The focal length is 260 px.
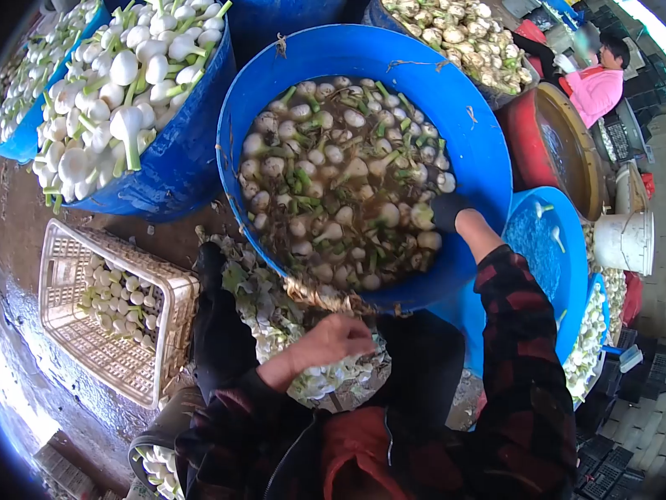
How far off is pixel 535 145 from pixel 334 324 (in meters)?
0.784

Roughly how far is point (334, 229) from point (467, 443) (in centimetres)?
46.8

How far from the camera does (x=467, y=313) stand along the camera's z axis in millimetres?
484

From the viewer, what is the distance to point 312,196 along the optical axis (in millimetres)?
552

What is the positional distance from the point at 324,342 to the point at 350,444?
0.142 meters

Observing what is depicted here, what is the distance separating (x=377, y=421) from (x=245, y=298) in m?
0.530

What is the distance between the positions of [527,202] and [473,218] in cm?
32.3

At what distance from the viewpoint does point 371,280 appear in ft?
1.878

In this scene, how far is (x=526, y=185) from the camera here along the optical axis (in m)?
0.664

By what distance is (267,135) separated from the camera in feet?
1.736

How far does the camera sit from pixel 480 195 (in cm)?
55.2

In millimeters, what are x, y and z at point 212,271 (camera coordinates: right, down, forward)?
(-352, 63, 685)

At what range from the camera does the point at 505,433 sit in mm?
156

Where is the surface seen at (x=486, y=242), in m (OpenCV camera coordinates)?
(0.258, -0.013, 0.376)

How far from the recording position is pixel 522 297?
284mm

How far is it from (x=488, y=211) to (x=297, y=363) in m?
0.535

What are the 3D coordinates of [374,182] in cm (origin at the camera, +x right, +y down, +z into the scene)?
(9.8, -16.1, 58.9)

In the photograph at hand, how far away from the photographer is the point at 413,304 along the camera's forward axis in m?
0.429
